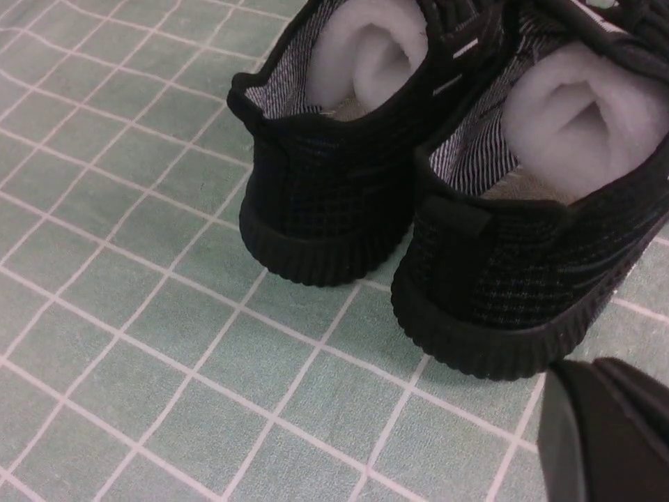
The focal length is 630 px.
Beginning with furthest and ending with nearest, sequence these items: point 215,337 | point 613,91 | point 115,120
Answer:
point 115,120
point 215,337
point 613,91

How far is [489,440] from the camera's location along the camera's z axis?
0.248m

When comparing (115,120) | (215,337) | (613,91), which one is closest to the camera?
(613,91)

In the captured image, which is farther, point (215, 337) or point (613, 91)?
point (215, 337)

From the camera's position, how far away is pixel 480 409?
25.5 cm

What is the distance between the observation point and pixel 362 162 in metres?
0.247

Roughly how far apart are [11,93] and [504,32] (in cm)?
34.7

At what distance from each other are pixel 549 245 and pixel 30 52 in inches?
15.98

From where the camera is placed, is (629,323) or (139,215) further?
(139,215)

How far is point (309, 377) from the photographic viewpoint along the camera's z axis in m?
0.274

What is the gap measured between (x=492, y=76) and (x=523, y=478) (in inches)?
5.95

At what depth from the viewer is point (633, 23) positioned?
218mm

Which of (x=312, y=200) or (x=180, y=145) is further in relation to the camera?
(x=180, y=145)

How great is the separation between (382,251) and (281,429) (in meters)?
0.091

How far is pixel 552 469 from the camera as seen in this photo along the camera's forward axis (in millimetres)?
110

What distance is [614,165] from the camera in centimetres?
23.1

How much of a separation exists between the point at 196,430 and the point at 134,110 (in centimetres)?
22.3

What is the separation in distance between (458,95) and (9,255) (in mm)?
254

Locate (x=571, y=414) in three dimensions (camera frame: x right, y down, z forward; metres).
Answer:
(0.037, 0.026, 0.100)

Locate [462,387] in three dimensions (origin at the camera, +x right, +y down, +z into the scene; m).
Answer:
(0.053, 0.056, 0.261)

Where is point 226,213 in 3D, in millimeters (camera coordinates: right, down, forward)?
(-58, -20, 335)

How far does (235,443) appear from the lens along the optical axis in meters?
0.263

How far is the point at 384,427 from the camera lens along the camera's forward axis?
0.841 ft
